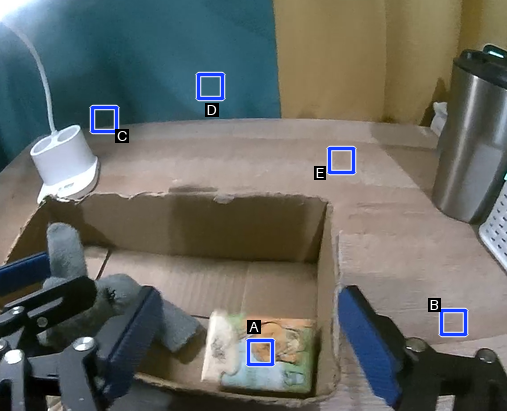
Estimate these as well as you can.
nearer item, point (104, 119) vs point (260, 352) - Point (260, 352).
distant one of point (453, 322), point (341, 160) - Point (341, 160).
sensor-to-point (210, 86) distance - 407 mm.
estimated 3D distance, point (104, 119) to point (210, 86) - 246 mm.
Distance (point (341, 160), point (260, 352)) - 258 mm.
